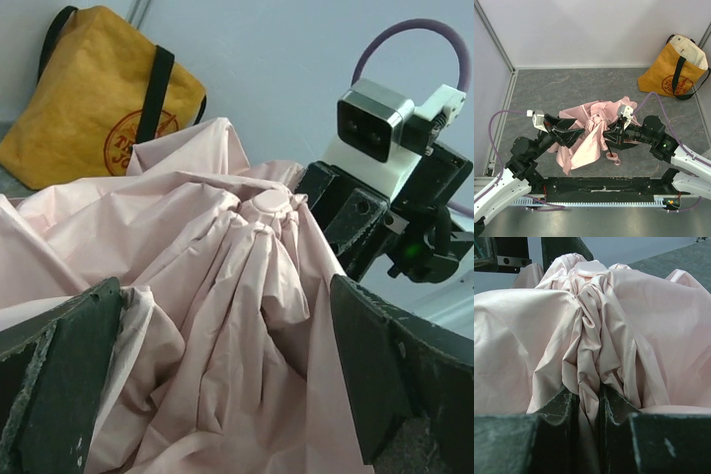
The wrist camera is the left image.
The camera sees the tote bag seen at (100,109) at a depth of 63 centimeters.
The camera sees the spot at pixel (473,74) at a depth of 66 centimeters.
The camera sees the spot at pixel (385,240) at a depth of 27 centimeters.
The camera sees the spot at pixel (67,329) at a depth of 10 centimeters.
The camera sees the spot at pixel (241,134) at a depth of 84 centimeters.
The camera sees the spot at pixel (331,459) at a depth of 15 centimeters.
